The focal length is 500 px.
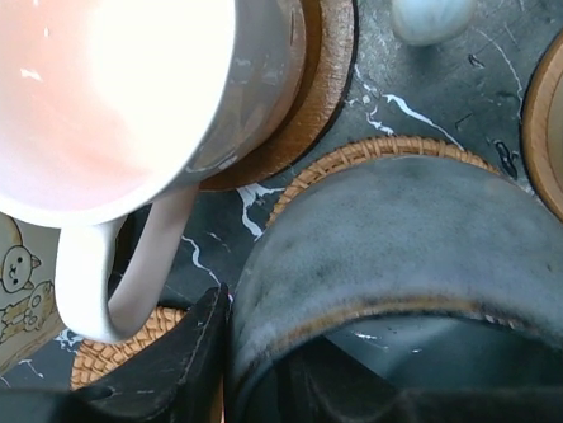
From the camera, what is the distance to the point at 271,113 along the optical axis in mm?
138

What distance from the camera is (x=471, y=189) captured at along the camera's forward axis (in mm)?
110

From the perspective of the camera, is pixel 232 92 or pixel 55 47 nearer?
pixel 232 92

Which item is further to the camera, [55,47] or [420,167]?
[55,47]

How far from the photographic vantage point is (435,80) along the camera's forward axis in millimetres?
174

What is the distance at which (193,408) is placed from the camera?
76 millimetres

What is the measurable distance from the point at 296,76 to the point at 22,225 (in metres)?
0.10

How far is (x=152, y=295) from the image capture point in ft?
0.49

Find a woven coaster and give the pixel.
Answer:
(392, 151)

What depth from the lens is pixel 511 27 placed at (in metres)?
0.17

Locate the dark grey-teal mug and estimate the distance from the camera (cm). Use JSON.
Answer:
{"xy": [417, 248], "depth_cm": 9.4}

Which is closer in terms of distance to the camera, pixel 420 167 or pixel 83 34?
pixel 420 167

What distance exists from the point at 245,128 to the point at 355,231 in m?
0.04

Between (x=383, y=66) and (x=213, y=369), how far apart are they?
0.12m

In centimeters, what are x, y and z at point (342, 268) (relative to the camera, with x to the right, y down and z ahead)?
(1.2, 1.1, 9.6)

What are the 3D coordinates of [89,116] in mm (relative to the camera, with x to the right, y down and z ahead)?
(-56, -28, 143)

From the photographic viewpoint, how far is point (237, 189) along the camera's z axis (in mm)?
199

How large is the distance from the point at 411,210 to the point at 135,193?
0.186ft

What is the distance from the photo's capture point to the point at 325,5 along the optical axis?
167mm

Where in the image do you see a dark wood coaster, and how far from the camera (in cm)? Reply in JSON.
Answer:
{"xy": [318, 43], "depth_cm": 17.0}
